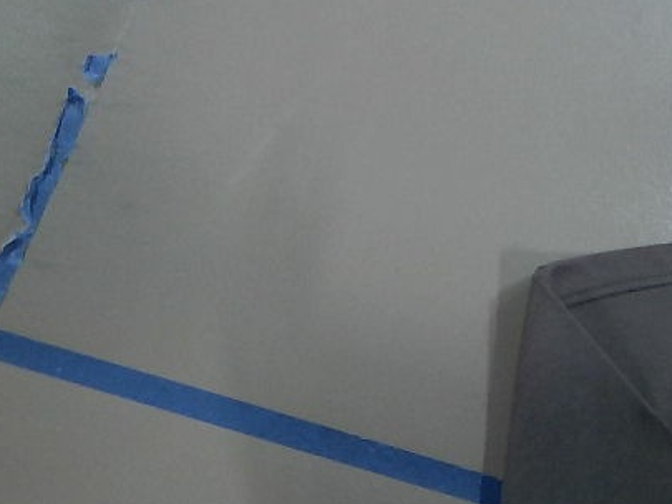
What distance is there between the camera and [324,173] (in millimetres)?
296

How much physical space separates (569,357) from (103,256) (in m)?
0.17

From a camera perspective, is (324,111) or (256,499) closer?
(256,499)

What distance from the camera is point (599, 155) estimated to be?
30.4 cm

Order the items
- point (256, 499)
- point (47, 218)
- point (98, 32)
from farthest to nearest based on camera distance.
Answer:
point (98, 32) → point (47, 218) → point (256, 499)

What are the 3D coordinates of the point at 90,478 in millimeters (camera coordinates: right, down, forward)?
(-81, 75, 263)

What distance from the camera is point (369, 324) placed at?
0.28 metres

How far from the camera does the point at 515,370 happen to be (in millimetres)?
280

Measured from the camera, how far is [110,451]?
0.27 metres

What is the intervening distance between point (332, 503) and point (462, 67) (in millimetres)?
175

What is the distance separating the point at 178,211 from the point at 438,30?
129 mm

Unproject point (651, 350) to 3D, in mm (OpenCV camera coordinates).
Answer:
(117, 37, 283)

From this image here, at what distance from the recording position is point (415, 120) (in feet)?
1.00

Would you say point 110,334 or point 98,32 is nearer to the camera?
point 110,334

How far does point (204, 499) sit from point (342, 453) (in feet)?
0.16

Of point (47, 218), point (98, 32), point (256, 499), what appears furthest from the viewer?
point (98, 32)

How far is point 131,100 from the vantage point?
0.30m

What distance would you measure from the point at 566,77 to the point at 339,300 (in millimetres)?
134

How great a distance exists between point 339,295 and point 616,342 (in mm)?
104

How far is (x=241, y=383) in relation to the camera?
10.77 inches

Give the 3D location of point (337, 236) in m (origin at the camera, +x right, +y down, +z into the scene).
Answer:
(0.001, -0.006, 0.289)

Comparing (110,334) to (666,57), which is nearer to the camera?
(110,334)

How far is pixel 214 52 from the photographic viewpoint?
0.31 metres
